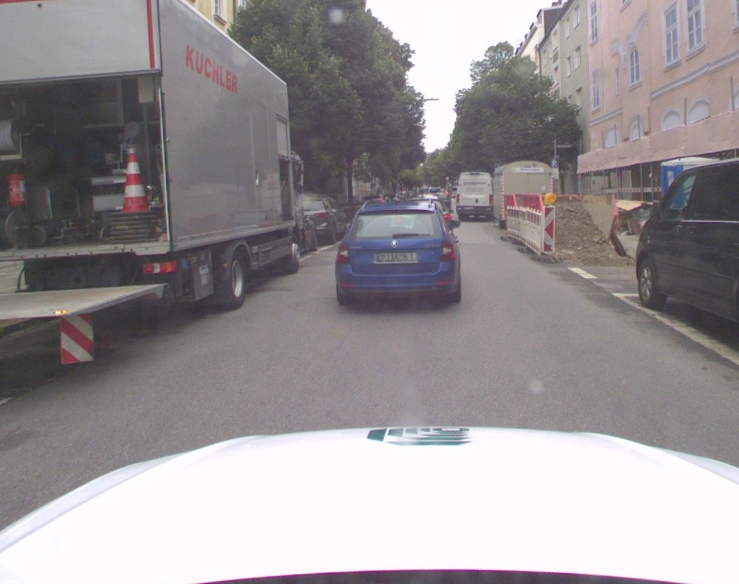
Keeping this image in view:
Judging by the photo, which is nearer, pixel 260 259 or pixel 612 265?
pixel 260 259

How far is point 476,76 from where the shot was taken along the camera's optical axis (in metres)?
41.0

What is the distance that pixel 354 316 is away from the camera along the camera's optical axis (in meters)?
8.07

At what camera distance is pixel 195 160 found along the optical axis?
293 inches

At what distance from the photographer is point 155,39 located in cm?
636

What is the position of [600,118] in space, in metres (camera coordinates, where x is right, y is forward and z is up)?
(11.47, 29.35, 8.39)

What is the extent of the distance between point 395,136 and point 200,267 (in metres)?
28.3

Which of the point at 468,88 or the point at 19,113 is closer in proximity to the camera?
the point at 19,113

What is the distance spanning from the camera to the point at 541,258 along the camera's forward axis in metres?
14.1

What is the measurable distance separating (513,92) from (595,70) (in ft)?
25.6

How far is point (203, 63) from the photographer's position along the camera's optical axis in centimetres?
776

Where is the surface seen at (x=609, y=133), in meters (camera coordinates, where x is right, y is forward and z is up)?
(11.31, 27.97, 7.32)

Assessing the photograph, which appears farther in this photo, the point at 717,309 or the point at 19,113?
the point at 19,113

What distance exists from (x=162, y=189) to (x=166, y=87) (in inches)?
43.0

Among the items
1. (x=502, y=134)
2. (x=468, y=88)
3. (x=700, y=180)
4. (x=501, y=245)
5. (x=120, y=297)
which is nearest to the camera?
(x=120, y=297)

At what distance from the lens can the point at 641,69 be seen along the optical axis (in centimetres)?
2309

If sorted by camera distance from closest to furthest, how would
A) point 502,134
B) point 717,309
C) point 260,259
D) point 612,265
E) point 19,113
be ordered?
point 717,309 < point 19,113 < point 260,259 < point 612,265 < point 502,134

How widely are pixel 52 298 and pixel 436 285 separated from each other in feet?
13.9

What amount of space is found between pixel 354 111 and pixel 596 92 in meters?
13.9

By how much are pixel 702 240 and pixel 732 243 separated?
707mm

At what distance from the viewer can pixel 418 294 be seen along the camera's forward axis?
813 cm

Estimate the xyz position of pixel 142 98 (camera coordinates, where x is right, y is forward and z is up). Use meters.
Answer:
(-2.51, 6.88, 2.13)

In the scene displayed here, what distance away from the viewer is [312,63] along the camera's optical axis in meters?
22.5
